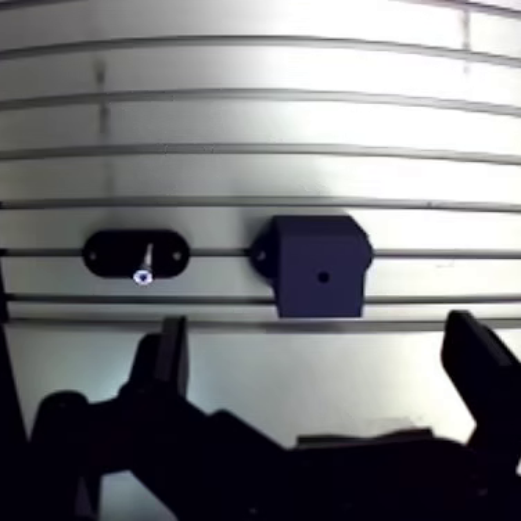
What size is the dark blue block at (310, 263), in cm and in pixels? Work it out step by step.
Physical span: about 9.2 cm
Edge pixels: (310, 215), (310, 318)
Apparent span = 318 - 215 = 103 px
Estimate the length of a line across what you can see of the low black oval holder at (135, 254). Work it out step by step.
Physical span: about 10.6 cm
Edge pixels: (81, 253), (190, 253)
Apparent span = 190 - 81 = 109 px
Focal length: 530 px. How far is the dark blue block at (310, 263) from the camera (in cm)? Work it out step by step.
Distance from the camera = focal length * physical span / apparent span = 530 * 9.2 / 103 = 47.3 cm
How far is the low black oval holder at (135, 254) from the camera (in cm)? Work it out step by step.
Distance from the camera = focal length * physical span / apparent span = 530 * 10.6 / 109 = 51.5 cm
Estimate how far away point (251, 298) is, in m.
0.53
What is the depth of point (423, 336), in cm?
52.5
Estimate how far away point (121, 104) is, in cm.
46.8
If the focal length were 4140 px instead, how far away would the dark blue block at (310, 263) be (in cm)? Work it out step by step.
Distance from the camera = focal length * physical span / apparent span = 4140 * 9.2 / 103 = 369.8 cm
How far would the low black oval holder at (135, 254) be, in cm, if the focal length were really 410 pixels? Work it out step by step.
Distance from the camera = focal length * physical span / apparent span = 410 * 10.6 / 109 = 39.9 cm
